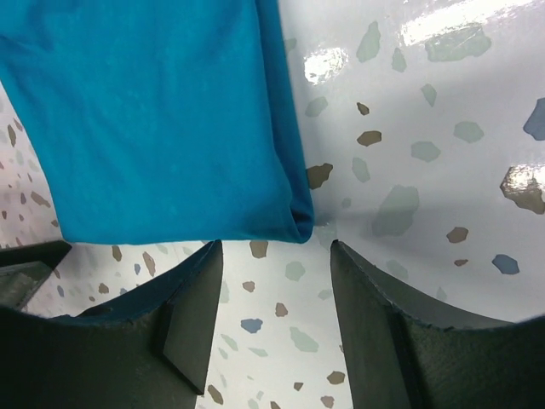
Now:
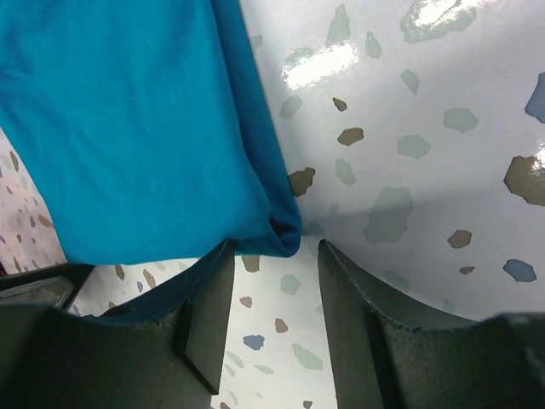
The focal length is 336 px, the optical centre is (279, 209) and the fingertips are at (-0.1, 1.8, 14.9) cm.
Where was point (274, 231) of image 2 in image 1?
[293, 218]
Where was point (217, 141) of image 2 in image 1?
[248, 132]
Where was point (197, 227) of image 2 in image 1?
[216, 210]
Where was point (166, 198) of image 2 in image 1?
[187, 181]
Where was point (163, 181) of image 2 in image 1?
[186, 165]
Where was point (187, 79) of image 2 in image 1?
[224, 72]
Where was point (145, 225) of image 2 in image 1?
[160, 206]
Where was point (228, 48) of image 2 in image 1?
[265, 47]
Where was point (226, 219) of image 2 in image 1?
[249, 204]
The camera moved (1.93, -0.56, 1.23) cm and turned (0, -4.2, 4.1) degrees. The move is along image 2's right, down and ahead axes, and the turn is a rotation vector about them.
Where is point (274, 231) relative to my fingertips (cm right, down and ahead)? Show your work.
Same point in image 1: (293, 218)
Lens distortion: small
Without the rotation = (293, 218) rotated by (0, 4.2, -4.1) degrees = (318, 216)
Parallax in x = 318 - 274 = 44 px
Pixels from centre = 318 - 279 = 39 px
Depth = (focal length * move right - pixels from centre * move ahead) / parallax = (336 * 1.93 - 39 * 1.23) / 44 = (648.48 - 47.97) / 44 = 600.51 / 44 = 13.6 cm
Right of the camera = (x - centre x) * depth / focal length = (274 - 279) * 13.6 / 336 = -0.2 cm
Down from the camera = (y - centre y) * depth / focal length = (231 - 209) * 13.6 / 336 = 0.9 cm
Offset = (right, down, depth) - fingertips = (-0.2, 0.9, 13.6) - (-0.1, 1.8, 14.9) = (-0.1, -0.9, -1.3) cm
Would closing now pinch that exact spot? maybe
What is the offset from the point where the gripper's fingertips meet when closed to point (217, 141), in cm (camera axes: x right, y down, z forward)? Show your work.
Same point in image 1: (248, 132)
Lens distortion: small
Without the rotation = (248, 132) rotated by (0, 4.2, -4.1) degrees = (267, 134)
Parallax in x = 267 - 217 = 50 px
Pixels from centre = 267 - 279 = -12 px
Depth = (focal length * move right - pixels from centre * move ahead) / parallax = (336 * 1.93 - (-12) * 1.23) / 50 = (648.48 - (-14.76)) / 50 = 663.24 / 50 = 13.3 cm
Right of the camera = (x - centre x) * depth / focal length = (217 - 279) * 13.3 / 336 = -2.5 cm
Down from the camera = (y - centre y) * depth / focal length = (141 - 209) * 13.3 / 336 = -2.7 cm
Offset = (right, down, depth) - fingertips = (-2.5, -2.7, 13.3) - (-0.1, 1.8, 14.9) = (-2.4, -4.5, -1.6) cm
Would closing now pinch that exact spot? no
